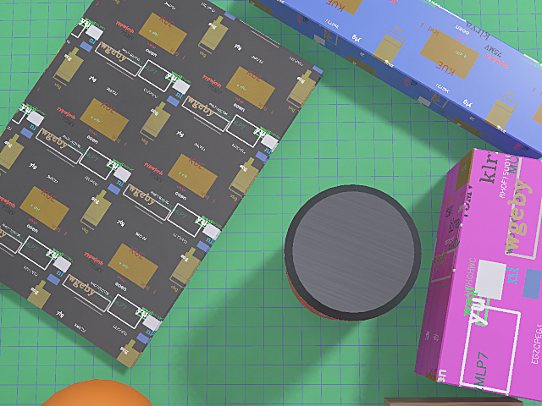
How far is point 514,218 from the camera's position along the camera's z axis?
447mm

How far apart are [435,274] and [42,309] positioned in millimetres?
238

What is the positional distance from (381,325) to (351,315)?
0.124m

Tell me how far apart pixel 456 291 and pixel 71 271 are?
23.2cm

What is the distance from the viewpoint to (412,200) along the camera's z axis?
20.86 inches

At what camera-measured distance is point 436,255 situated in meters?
0.511

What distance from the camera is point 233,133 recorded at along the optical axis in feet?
1.734

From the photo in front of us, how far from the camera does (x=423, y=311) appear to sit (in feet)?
1.707

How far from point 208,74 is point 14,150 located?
13.0cm

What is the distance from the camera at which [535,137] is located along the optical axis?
1.630 ft

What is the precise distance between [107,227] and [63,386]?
0.330 ft

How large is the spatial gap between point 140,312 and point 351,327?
129 mm

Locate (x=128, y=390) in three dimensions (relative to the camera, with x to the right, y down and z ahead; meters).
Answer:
(-0.080, 0.105, 0.474)

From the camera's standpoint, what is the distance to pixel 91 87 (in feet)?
1.754

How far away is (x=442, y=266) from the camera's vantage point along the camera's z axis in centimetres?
48.2

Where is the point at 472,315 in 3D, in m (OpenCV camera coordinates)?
(0.105, 0.059, 0.441)

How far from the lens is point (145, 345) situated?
52.1cm

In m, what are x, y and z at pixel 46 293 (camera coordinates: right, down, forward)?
(-0.137, 0.056, 0.518)
